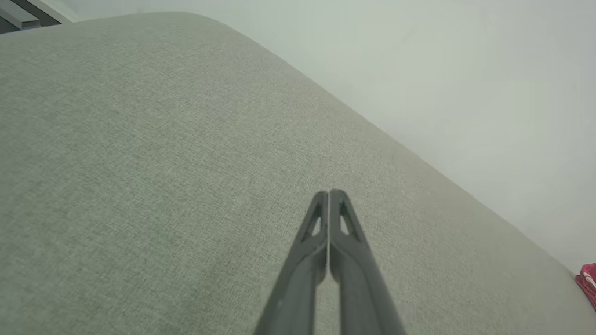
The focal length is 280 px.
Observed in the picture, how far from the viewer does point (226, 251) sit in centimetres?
19.0

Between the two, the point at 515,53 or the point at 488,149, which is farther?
the point at 488,149

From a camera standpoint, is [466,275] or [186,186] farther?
[466,275]

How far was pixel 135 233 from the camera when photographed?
172mm

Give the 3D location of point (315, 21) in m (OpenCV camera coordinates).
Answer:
(0.037, -0.305, 0.609)

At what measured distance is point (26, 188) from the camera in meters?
0.162

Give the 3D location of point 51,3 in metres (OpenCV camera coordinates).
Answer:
(-0.605, -0.402, 0.738)

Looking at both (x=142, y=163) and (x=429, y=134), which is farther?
(x=429, y=134)

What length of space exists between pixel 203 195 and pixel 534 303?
1.359 ft

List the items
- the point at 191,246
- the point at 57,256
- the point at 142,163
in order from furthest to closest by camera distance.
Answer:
the point at 142,163 → the point at 191,246 → the point at 57,256

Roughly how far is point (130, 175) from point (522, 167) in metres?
0.780

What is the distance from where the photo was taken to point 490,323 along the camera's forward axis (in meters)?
0.250

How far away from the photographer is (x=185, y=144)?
23.6 cm

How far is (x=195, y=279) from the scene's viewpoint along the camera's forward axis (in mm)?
170

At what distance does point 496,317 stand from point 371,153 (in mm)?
236

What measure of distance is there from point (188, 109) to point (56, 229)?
0.469 ft

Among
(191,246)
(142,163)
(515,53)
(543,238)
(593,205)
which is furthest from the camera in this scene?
(543,238)

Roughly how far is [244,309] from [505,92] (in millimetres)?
669

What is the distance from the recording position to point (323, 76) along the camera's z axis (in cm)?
65.6

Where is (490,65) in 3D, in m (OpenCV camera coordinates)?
(0.398, -0.212, 0.555)

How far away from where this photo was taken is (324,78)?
2.156 ft

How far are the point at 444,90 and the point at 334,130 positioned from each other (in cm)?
37.8

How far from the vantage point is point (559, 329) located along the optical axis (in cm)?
30.7
